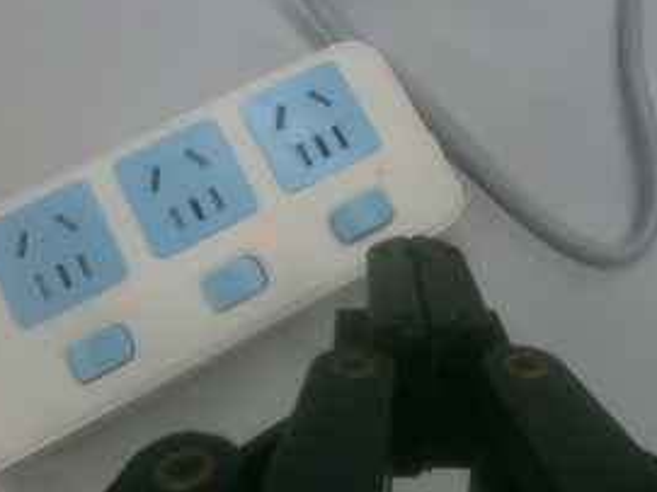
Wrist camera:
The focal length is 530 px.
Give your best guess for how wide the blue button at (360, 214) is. About 12 mm.
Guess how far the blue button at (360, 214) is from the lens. About 158 mm from the camera.
